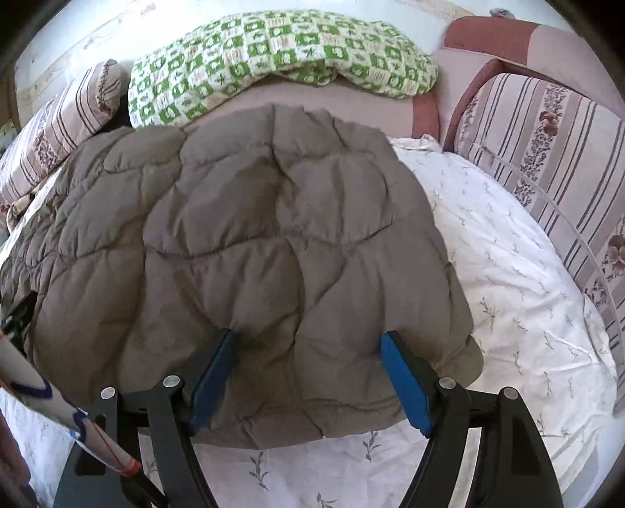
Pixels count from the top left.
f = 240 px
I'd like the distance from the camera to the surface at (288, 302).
about 12.2cm

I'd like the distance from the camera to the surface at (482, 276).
about 21.9cm

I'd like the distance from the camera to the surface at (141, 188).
about 14.5cm

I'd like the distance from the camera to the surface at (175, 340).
about 10.0cm

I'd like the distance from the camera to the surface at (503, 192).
about 35.5cm

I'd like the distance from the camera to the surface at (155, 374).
about 9.1cm

